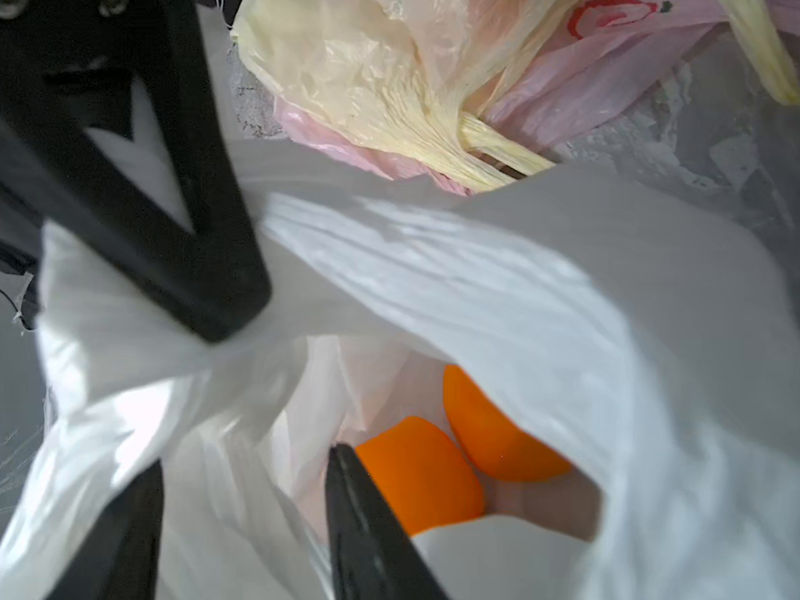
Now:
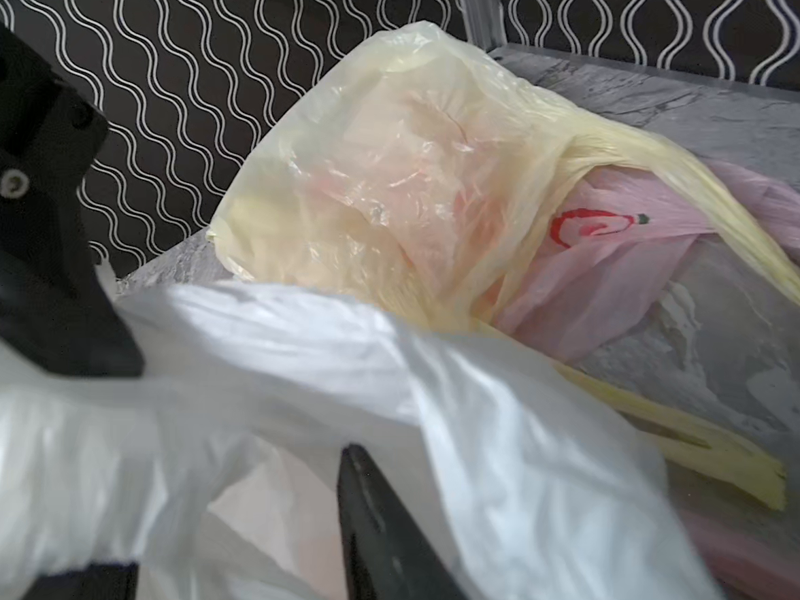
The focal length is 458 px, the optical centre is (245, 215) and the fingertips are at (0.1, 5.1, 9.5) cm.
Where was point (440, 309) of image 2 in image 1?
[437, 105]
